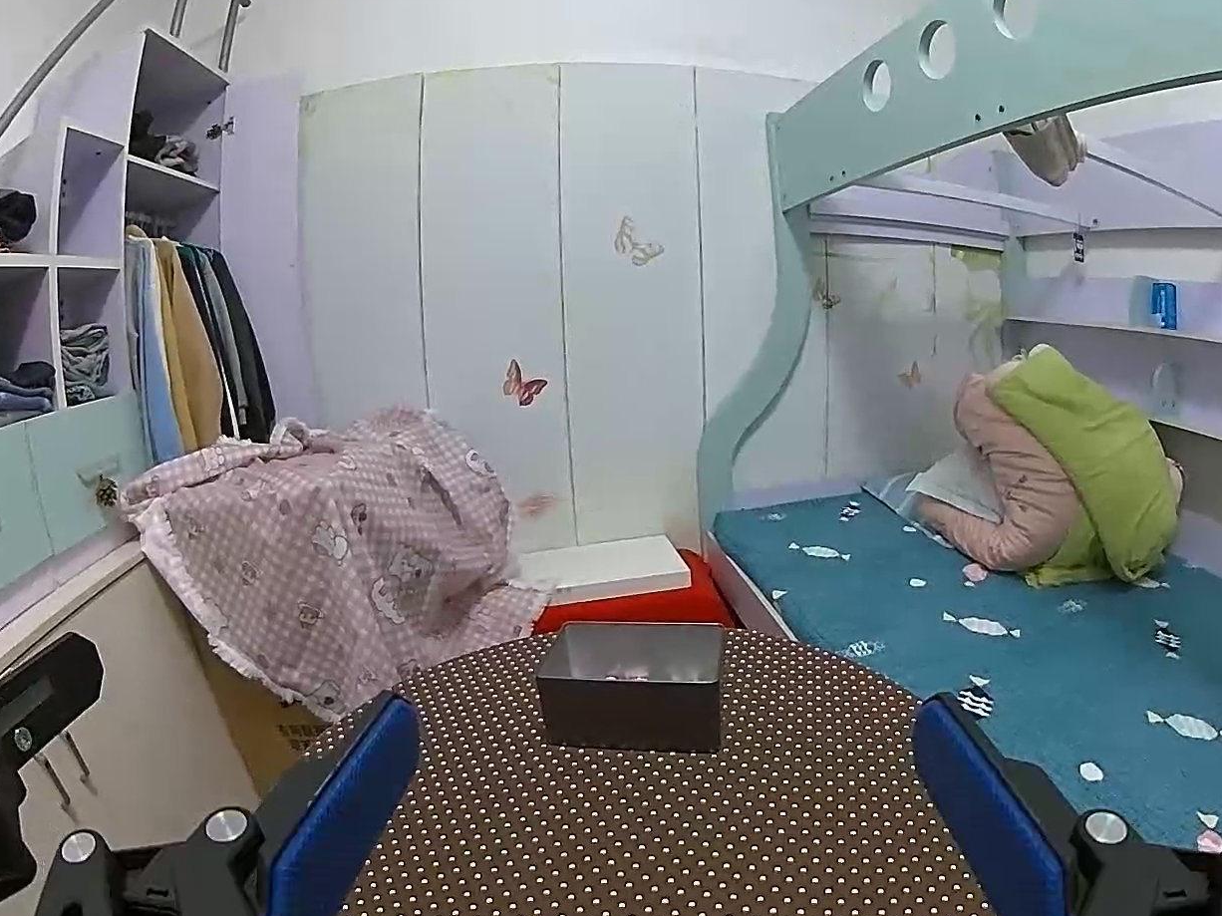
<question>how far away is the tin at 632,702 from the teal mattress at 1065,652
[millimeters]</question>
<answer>roughly 967 mm</answer>
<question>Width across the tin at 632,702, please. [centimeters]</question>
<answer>roughly 14.1 cm</answer>
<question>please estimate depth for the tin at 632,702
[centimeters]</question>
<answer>roughly 45.2 cm</answer>
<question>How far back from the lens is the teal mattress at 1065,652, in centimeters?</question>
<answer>roughly 98.9 cm</answer>
